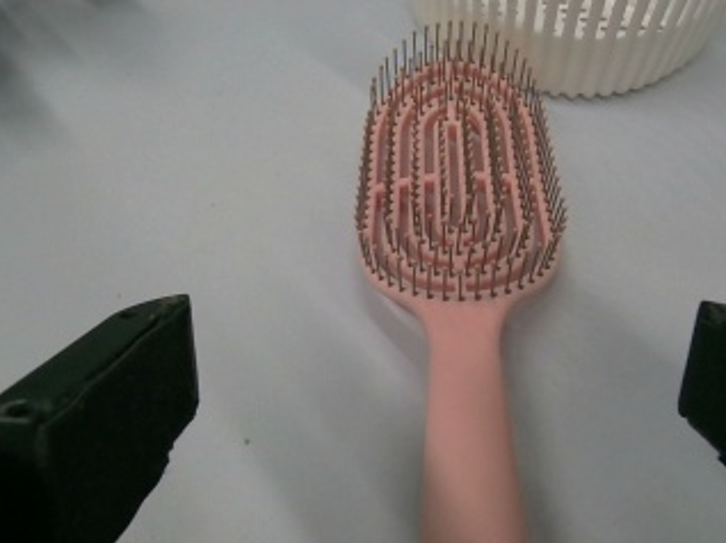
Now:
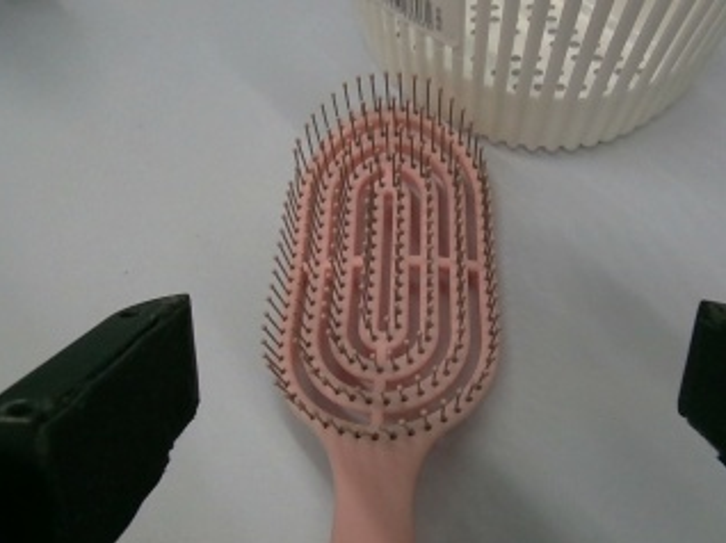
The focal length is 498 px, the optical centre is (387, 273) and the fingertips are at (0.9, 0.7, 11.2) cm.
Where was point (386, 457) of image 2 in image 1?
[473, 313]
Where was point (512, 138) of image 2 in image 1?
[555, 85]
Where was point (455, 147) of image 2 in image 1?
[508, 89]
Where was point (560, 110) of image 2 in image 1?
[600, 52]
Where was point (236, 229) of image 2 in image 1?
[313, 166]
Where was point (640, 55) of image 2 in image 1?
out of view
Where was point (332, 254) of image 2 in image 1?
[404, 174]
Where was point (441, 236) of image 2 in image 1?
[502, 157]
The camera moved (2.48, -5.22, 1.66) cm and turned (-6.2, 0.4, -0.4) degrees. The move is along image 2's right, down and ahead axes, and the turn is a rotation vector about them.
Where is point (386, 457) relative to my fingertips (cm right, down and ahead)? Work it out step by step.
Match in image 1: (473, 313)
Lens distortion: small
Without the rotation = (473, 313) rotated by (6.2, -0.4, 0.4) degrees = (469, 260)
Disparity in y = 260 - 457 = -197 px
Pixels from centre = 260 - 273 = -13 px
Depth = (focal length * move down - pixels from centre * move ahead) / disparity = (498 * (-5.22) - (-13) * 1.66) / (-197) = (-2599.56 - (-21.58)) / (-197) = -2577.98 / (-197) = 13.1 cm
Right of the camera = (x - centre x) * depth / focal length = (386 - 387) * 13.1 / 498 = 0.0 cm
Down from the camera = (y - centre y) * depth / focal length = (457 - 273) * 13.1 / 498 = 4.8 cm
From the fingertips = (right, down, depth) - fingertips = (0.0, 4.8, 13.1) - (0.9, 0.7, 11.2) = (-0.9, 4.1, 1.9) cm
Would closing now pinch that exact spot? no
